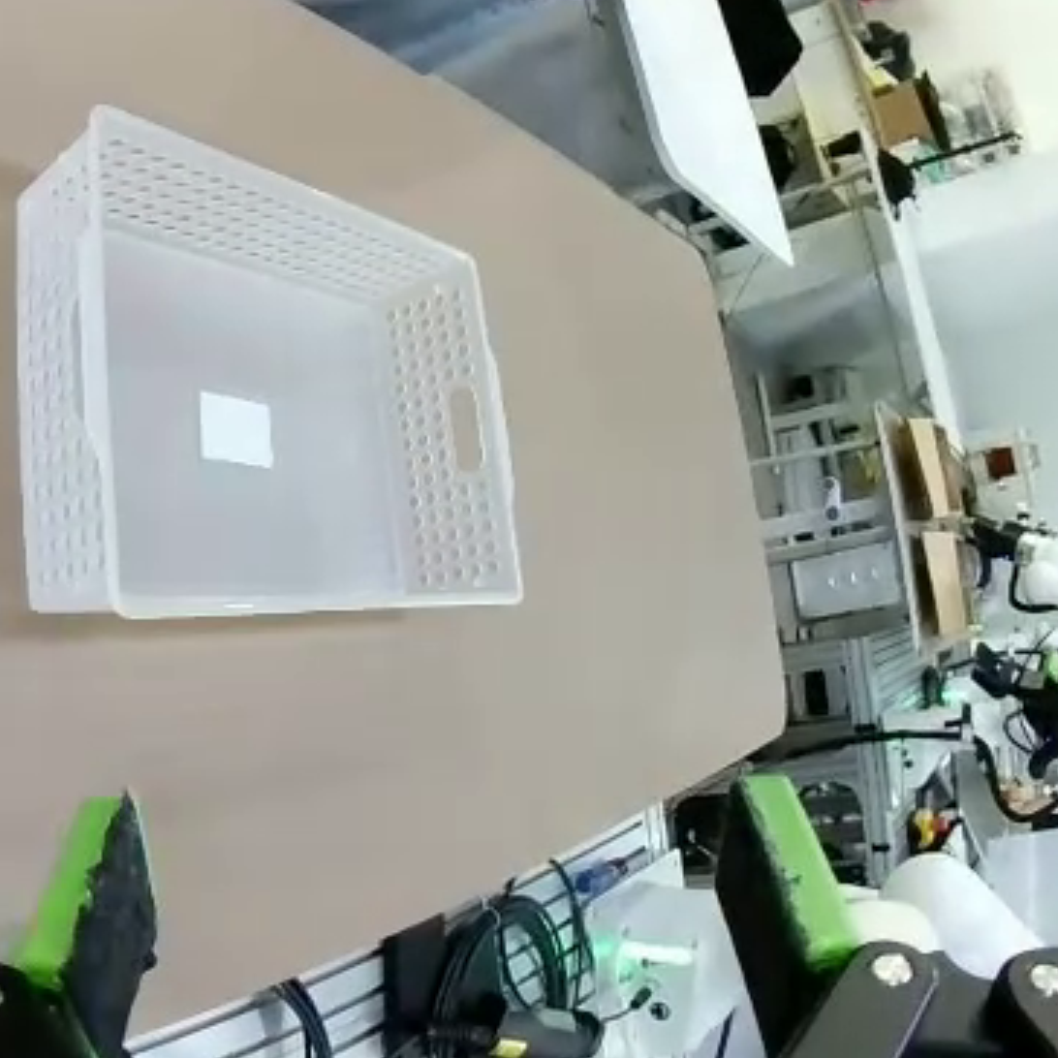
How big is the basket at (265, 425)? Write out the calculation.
Physical span ≈ 22.2 cm
Opposite edges: (257, 170), (273, 611)
Apparent span = sqrt((273 - 257)^2 + (611 - 170)^2) = 441 px
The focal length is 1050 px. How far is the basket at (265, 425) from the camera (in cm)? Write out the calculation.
Depth = focal length * physical span / apparent span = 1050 * 22.2 / 441 = 52.9 cm
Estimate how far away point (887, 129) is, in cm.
361.4
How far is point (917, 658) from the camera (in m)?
2.684
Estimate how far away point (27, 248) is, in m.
0.443
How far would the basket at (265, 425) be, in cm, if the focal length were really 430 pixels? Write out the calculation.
Depth = focal length * physical span / apparent span = 430 * 22.2 / 441 = 21.6 cm
